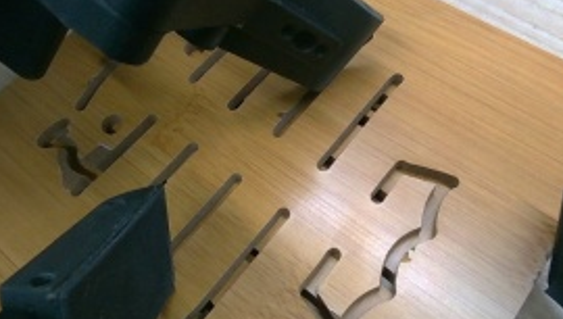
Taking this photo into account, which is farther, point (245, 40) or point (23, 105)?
point (23, 105)

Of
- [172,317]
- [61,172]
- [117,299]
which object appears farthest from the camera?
[61,172]

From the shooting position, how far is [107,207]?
0.080 m

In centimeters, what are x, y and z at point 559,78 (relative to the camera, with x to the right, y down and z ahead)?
(7.3, -2.1, 11.3)

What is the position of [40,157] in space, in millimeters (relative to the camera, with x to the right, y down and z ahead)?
(-64, 0, 126)

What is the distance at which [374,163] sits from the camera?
4.36 inches

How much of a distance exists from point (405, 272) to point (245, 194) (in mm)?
43

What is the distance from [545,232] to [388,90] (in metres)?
0.052

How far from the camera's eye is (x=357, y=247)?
0.103 metres

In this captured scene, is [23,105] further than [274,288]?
Yes

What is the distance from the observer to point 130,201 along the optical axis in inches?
3.23

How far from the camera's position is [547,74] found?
0.114 metres

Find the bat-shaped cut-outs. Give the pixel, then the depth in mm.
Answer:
(386,242), 102 mm

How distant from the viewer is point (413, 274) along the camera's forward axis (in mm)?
98

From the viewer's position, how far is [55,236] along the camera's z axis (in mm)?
100

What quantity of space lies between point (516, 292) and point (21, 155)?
12.8cm

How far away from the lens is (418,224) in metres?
0.103
